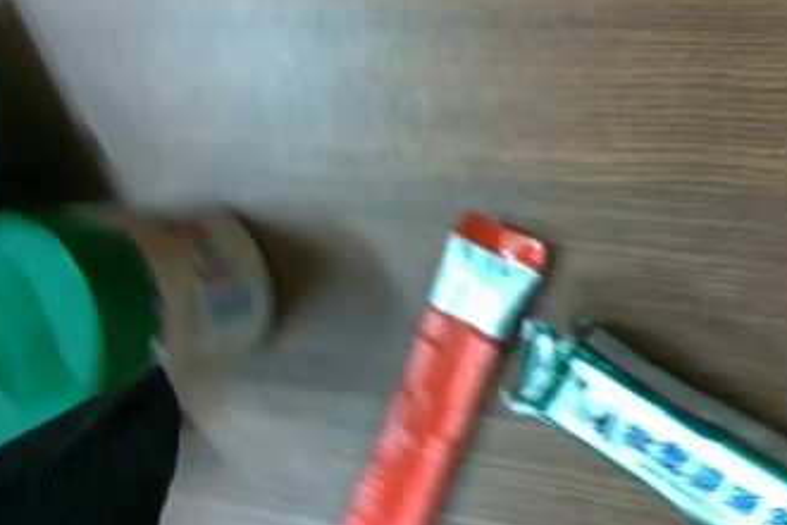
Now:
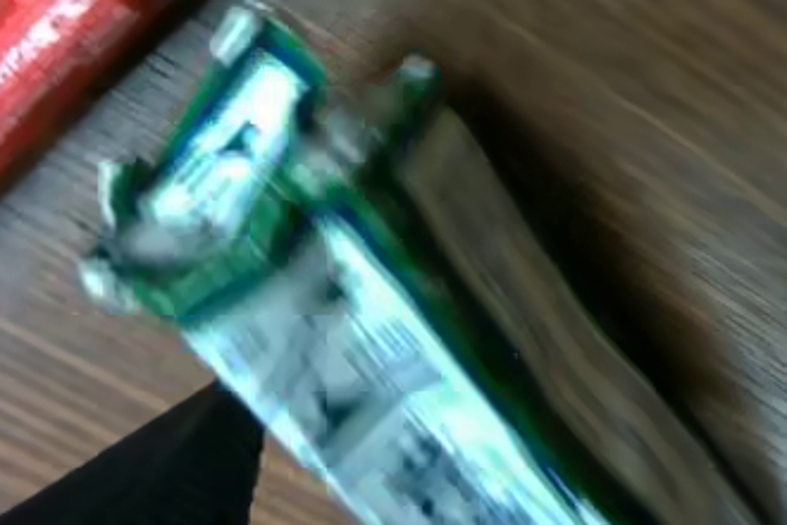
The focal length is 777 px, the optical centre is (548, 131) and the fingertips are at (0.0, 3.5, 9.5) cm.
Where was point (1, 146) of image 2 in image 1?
[467, 422]
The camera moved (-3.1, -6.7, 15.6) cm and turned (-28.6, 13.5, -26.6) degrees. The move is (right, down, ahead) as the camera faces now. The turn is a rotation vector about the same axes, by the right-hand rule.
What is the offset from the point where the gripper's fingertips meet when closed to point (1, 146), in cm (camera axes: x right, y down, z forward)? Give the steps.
Same point in image 1: (467, 422)
Lens distortion: small
Without the rotation = (467, 422) rotated by (28.6, -13.5, 26.6) degrees = (248, -74)
Parallax in x = 248 - 1 = 247 px
Pixels from centre = 248 - 548 = -300 px
Depth = (focal length * move right - pixels from centre * move ahead) / parallax = (777 * (-3.1) - (-300) * 15.6) / 247 = (-2408.7 - (-4680)) / 247 = 2271.3 / 247 = 9.2 cm
Right of the camera = (x - centre x) * depth / focal length = (1 - 548) * 9.2 / 777 = -6.5 cm
Down from the camera = (y - centre y) * depth / focal length = (146 - 131) * 9.2 / 777 = 0.2 cm
Offset = (right, down, depth) - fingertips = (-6.5, 0.2, 9.2) - (0.0, 3.5, 9.5) = (-6.5, -3.3, -0.3) cm
Would closing now pinch that exact spot? no
